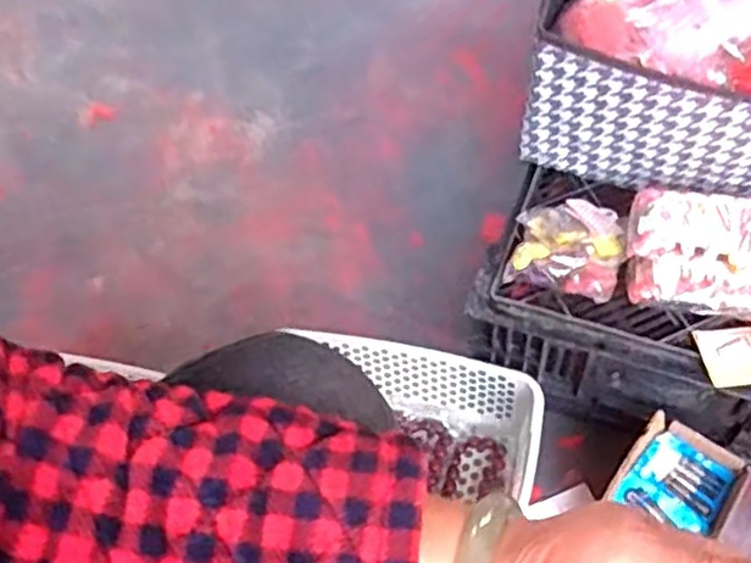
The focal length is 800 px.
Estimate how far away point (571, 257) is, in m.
0.703
